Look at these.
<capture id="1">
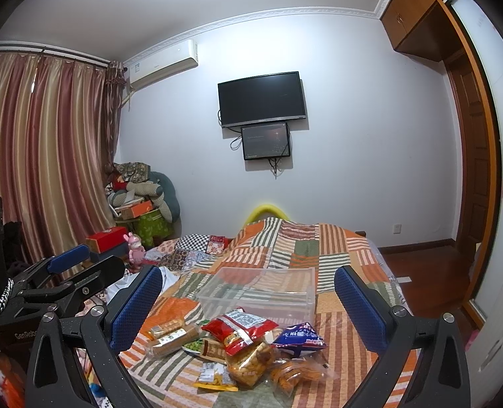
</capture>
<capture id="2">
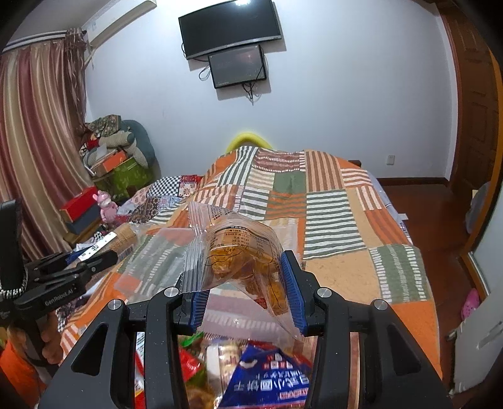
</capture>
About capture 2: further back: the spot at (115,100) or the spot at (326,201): spot at (115,100)
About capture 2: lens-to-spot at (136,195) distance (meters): 1.15
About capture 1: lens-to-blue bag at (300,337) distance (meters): 0.28
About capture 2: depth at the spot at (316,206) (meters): 0.51
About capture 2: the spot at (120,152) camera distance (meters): 1.40
